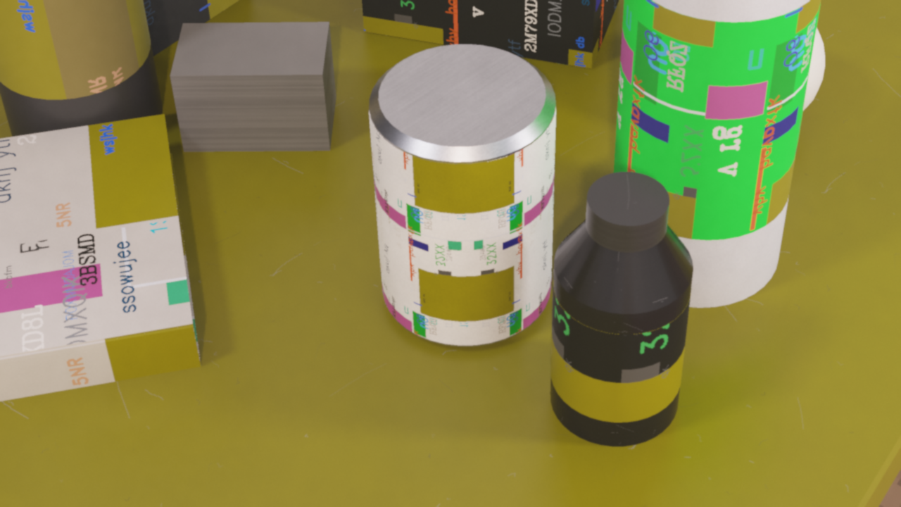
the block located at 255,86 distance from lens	74.3 centimetres
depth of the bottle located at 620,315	57.8 centimetres
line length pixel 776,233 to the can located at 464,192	15.3 centimetres
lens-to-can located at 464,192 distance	60.6 centimetres
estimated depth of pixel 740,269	67.3 centimetres
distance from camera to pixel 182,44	75.7 centimetres
